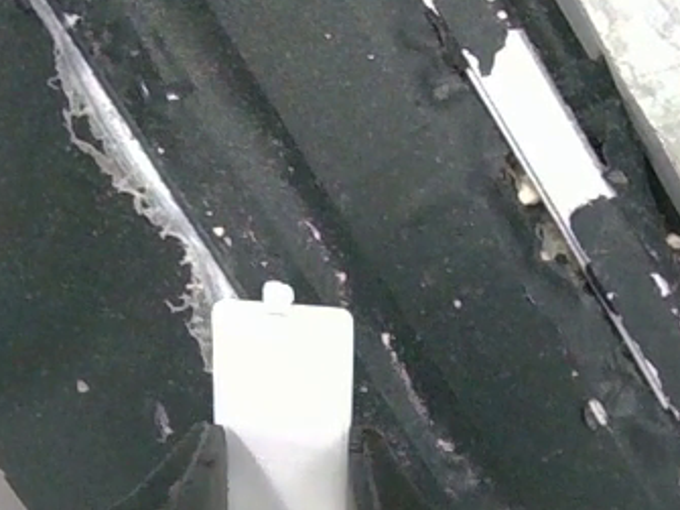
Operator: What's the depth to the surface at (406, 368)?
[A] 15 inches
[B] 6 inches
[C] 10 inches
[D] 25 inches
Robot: [B]
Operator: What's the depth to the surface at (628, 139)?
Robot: 6 inches.
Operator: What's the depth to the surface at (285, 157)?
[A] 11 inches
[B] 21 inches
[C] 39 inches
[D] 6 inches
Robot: [D]
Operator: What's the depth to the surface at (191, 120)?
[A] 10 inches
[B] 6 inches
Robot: [B]
